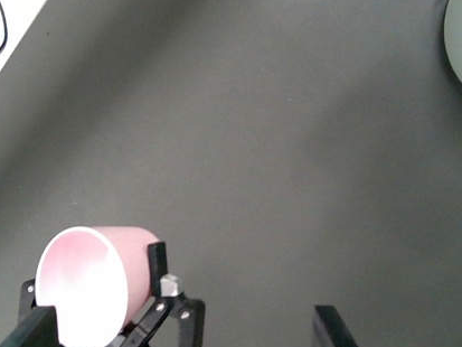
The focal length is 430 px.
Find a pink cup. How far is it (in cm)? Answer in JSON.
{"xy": [94, 270], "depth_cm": 34.2}
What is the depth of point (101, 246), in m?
0.341
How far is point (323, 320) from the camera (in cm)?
13.7
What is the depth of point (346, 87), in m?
0.639
